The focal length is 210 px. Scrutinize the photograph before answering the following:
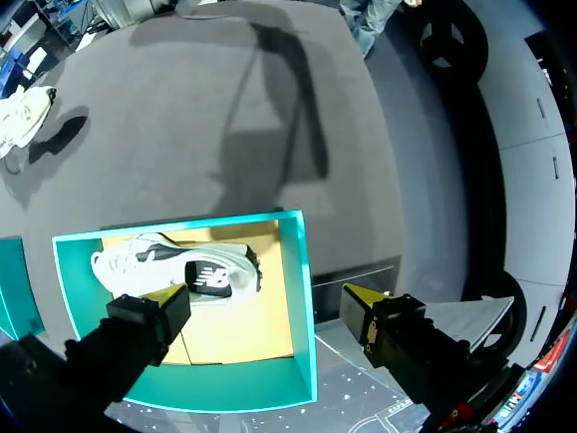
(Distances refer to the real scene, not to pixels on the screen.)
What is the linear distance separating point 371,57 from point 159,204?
186.9 centimetres

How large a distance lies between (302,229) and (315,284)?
189mm

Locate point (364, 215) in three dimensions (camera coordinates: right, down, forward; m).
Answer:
(0.151, -0.002, 0.401)

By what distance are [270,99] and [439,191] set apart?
1620 mm

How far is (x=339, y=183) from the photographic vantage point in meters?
0.39

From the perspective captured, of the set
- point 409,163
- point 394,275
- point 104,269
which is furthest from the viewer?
point 409,163

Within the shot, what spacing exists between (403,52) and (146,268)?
2.45 metres

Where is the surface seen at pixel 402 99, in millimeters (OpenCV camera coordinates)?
(933, -927, 1327)

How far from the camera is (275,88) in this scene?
0.37 m

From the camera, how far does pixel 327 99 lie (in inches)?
15.32

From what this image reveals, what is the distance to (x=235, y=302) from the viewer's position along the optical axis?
10.11 inches

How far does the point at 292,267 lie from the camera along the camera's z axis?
0.29 metres

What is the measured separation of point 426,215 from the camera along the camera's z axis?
1.34m

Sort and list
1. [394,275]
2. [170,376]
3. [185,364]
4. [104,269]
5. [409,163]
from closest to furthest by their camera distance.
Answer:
[104,269] → [170,376] → [185,364] → [394,275] → [409,163]

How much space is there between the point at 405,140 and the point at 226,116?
142.7 cm

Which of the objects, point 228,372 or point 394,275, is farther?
point 394,275

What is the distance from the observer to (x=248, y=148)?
357 millimetres

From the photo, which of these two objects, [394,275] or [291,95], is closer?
[291,95]

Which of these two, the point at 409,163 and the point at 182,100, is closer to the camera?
the point at 182,100

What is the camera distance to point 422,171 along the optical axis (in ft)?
4.40

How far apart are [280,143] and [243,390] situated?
0.45 metres

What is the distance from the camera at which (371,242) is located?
405 millimetres

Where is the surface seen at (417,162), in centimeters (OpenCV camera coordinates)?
(97.0, -39.7, 133.3)
